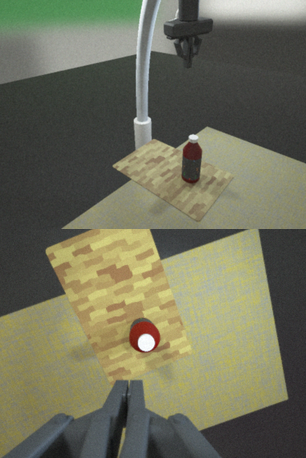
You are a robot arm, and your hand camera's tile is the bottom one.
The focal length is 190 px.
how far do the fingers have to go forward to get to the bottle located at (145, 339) 232 mm.
